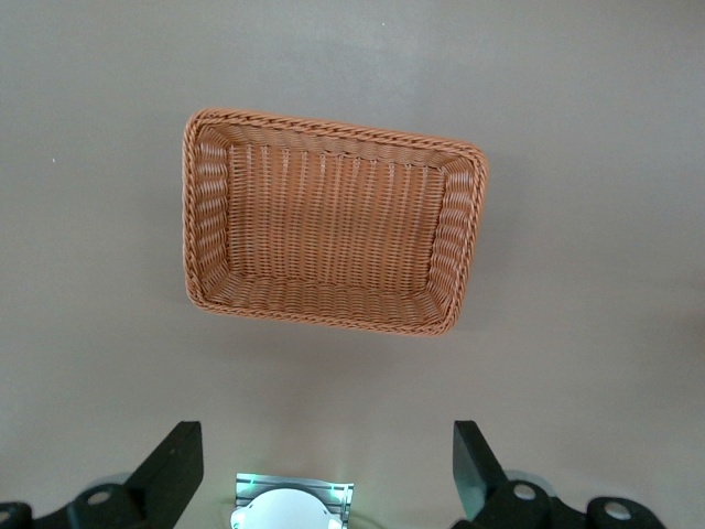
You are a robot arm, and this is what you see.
(1) Report the depth value at the basket at pixel (331, 237). Roughly is fine. Write numbers in words.
Solution: twenty-two inches
(2) What's the straight distance from the spot at pixel (582, 374) over to the spot at pixel (498, 128)? Roughly is fine. Write numbers in words.
Solution: sixteen inches
(3) Report the depth value at the spot at pixel (293, 201). Roughly is fine. Write numbers in words.
Solution: twenty-one inches
(4) Measure the basket at pixel (331, 237) to the spot at pixel (42, 213), straight line. Roughly is fine. Write numbers in words.
Solution: fifteen inches
(5) how far is it the spot at pixel (476, 381) to the spot at pixel (671, 110)
Roughly is fine. Write numbers in words.
Solution: seventeen inches
(6) what's the real distance the spot at pixel (293, 201) to the spot at pixel (680, 165)
Roughly is fine. Write numbers in words.
Solution: twenty inches
(7) I want to know how far the spot at pixel (476, 381) is from the camera. Roughly is fine. Write numbers in words.
Solution: twenty-six inches
(8) distance camera the spot at pixel (498, 128)
Roughly is fine. Write numbers in words.
Solution: twenty-one inches
